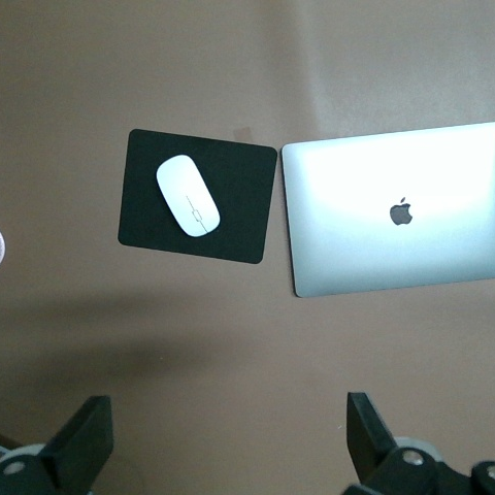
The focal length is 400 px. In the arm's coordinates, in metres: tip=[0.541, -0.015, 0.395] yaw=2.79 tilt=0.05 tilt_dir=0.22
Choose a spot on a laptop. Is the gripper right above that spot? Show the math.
Laptop: pixel (394, 210)
Spot straight below the gripper: (261, 263)
Gap right in the image ≈ 0.182 m
Gap up in the image ≈ 0.070 m
Image right, in the arm's axes = (cos(yaw), sin(yaw)) = (cos(2.79), sin(2.79)) = (-0.939, 0.344)
Image up, in the arm's axes = (-sin(yaw), cos(yaw)) = (-0.344, -0.939)
Move = gap right × image right + gap up × image up = 0.182 × (-0.939, 0.344) + 0.070 × (-0.344, -0.939) = (-0.195, -0.003) m
Goal = tip + move = (0.541, -0.015) + (-0.195, -0.003) = (0.346, -0.018) m
Length of the move = √((-0.195)² + (-0.003)²) = 0.195 m
Lined up (within 0.02 m)? 0.195 ≥ 0.02, so no
